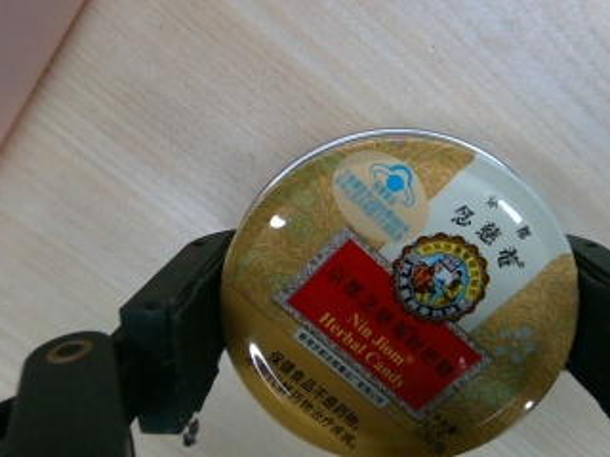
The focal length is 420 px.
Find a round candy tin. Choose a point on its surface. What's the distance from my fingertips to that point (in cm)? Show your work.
Where the fingertips would meet: at (382, 259), depth: about 11.2 cm
Round candy tin: at (399, 284), depth: about 6.9 cm
Forward = object depth - fingertip depth = 6.9 - 11.2 = -4.3 cm
Right of the fingertips: about -0.1 cm
Down from the fingertips: about 0.1 cm
Total distance = sqrt(forward^2 + right^2 + down^2) = sqrt((-4.3)^2 + (-0.1)^2 + 0.1^2) = 4.3 cm
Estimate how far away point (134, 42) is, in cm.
9.2
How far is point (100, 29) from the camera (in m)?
0.09
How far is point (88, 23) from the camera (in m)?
0.09
